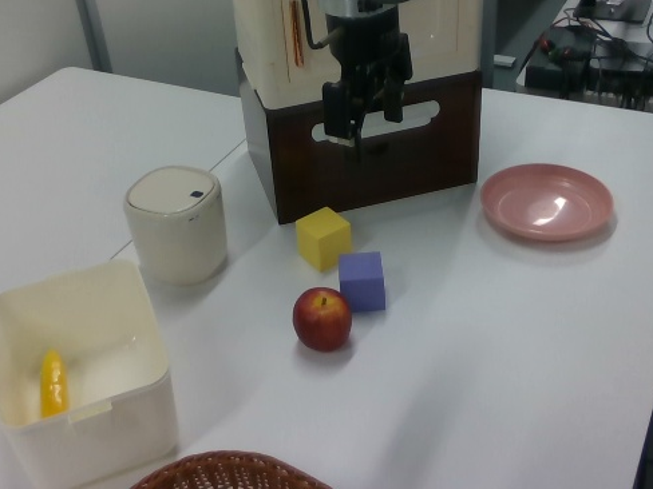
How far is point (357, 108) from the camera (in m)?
0.864
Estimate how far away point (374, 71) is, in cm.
87.0
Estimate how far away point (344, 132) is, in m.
0.848
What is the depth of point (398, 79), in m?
0.909
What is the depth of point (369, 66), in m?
0.862
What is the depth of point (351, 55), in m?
0.836
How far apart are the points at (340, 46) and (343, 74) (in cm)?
3.1
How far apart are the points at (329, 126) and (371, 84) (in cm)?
6.2
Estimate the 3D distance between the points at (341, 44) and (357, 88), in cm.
5.1
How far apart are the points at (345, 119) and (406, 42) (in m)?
0.137
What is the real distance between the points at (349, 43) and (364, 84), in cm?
5.3
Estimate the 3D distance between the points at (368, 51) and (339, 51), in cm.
3.2
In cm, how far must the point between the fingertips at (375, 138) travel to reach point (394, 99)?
5.2
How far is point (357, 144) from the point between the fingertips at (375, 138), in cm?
5.5
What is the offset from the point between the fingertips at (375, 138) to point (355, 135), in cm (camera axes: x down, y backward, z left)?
-0.1, 5.4, 2.7
